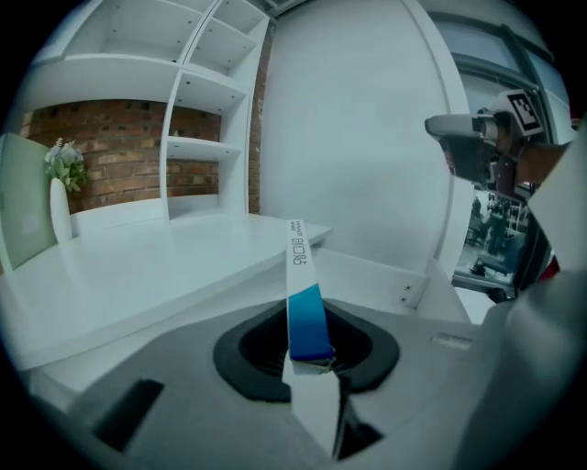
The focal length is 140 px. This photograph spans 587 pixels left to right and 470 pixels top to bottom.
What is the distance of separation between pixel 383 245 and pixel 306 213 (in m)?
0.428

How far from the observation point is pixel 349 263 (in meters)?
0.311

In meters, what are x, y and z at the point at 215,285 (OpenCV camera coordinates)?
(-0.084, 0.054, 0.127)

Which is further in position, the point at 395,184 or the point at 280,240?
the point at 395,184

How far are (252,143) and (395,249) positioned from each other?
1029 millimetres

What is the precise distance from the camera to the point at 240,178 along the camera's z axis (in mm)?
503

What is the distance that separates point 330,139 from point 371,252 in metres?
0.587

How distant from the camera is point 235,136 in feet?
1.571

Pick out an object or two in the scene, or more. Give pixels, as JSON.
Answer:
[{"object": "box", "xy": [299, 274]}]

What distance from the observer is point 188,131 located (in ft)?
1.587

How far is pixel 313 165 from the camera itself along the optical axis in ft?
2.243

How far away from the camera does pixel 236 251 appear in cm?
20.0

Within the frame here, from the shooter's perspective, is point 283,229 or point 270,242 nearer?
point 270,242

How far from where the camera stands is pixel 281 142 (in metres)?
0.760

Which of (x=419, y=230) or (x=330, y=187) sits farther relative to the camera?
(x=330, y=187)

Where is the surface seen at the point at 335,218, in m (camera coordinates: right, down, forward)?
(0.196, -0.074, 0.681)

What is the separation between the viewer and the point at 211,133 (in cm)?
57.8

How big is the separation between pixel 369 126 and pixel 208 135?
0.793 m
